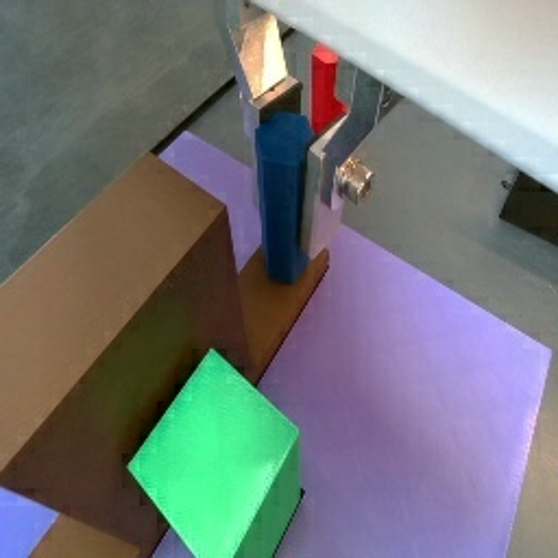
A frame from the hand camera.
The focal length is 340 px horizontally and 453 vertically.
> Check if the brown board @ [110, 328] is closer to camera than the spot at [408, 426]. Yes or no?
Yes.
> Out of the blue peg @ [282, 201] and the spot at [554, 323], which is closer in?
blue peg @ [282, 201]
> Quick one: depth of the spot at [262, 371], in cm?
14.9
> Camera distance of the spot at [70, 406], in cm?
6.9
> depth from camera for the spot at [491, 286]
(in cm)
22.8
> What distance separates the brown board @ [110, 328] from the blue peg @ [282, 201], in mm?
80
